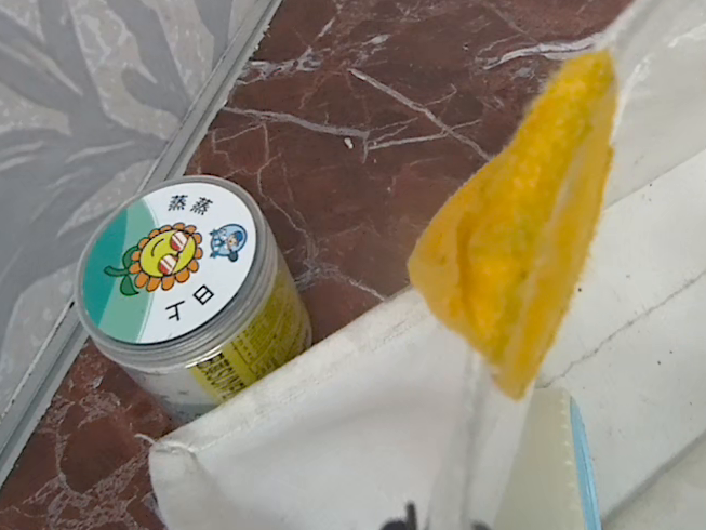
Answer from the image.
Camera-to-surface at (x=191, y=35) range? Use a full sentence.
From the viewpoint of this photo, the surface at (x=191, y=35) is 0.551 metres away.
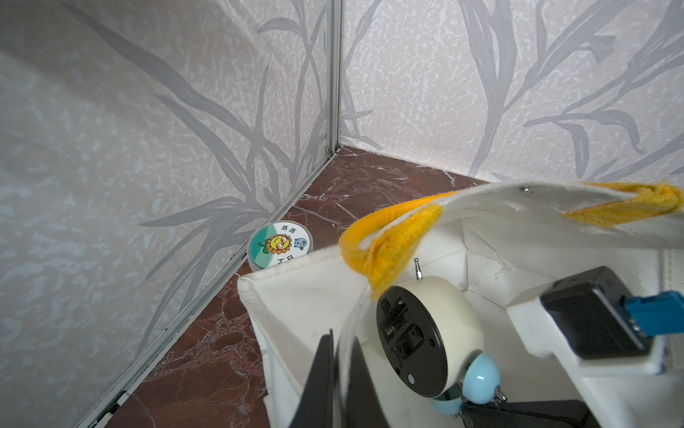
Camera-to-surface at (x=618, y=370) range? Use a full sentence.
From the viewpoint of this photo, the surface at (x=618, y=370) is 0.104 metres away.
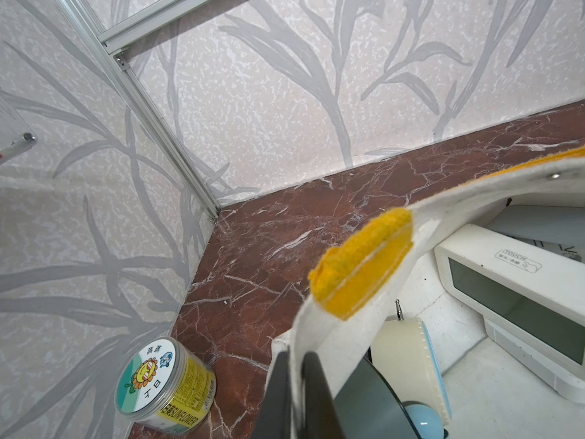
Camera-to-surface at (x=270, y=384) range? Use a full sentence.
From the viewpoint of this photo, the surface at (x=270, y=384) is 0.078 metres away.
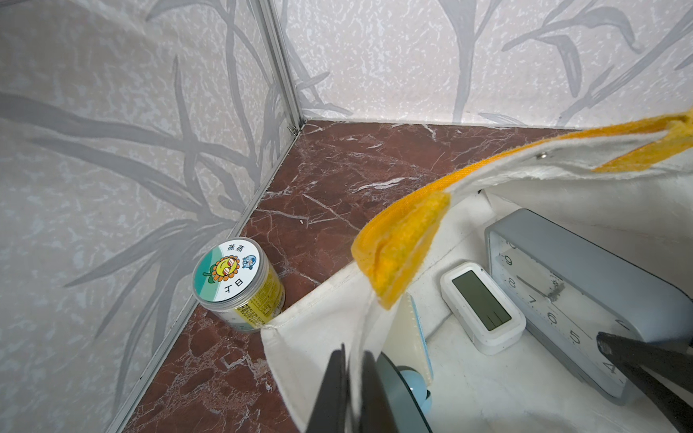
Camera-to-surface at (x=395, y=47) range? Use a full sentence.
From the viewpoint of this photo, the surface at (x=395, y=47) is 0.525 metres away.
